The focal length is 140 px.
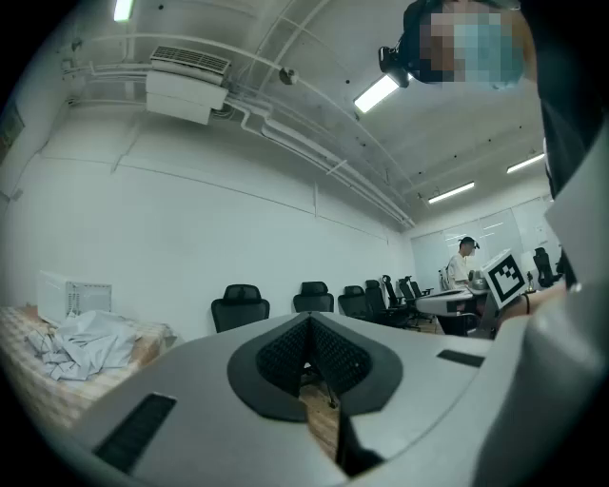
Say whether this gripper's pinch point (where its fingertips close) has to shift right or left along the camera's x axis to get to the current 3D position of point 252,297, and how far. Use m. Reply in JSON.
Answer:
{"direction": "left", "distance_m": 0.496}

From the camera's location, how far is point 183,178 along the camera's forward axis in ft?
3.81

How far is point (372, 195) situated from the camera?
2.59 metres

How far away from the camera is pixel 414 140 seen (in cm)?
216.1

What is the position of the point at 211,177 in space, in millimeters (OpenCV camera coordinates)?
(-1057, -730, 1357)

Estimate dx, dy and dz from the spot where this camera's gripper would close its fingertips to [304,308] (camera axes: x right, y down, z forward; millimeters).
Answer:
(-37, 682, 1409)

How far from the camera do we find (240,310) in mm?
1141

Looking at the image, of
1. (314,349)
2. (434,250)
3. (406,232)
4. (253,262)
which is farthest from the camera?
(406,232)

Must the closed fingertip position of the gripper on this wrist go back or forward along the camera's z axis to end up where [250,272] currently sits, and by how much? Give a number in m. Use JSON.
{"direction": "forward", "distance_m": 1.275}

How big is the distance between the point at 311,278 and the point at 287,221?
793 millimetres

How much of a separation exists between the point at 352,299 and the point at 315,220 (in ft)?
4.29

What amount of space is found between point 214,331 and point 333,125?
3375 millimetres

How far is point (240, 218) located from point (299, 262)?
0.85 meters

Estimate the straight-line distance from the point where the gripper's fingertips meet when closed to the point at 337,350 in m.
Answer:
0.04

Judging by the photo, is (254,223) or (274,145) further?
(274,145)

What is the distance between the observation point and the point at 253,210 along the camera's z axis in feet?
5.16

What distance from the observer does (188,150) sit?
4.048 feet

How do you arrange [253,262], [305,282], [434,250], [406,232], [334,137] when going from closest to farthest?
[253,262]
[305,282]
[334,137]
[434,250]
[406,232]

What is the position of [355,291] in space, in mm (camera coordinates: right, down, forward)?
(752, 755, 2096)

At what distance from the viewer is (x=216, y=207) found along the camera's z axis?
133.0 centimetres

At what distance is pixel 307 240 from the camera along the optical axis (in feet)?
6.34

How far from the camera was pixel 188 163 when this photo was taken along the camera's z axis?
48.06 inches

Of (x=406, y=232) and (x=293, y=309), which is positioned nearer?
(x=293, y=309)

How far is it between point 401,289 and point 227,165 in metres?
4.20

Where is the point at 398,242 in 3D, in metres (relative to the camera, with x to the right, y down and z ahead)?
(2.799, -0.020, 3.977)

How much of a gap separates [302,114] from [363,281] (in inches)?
110.21

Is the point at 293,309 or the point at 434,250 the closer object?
the point at 293,309
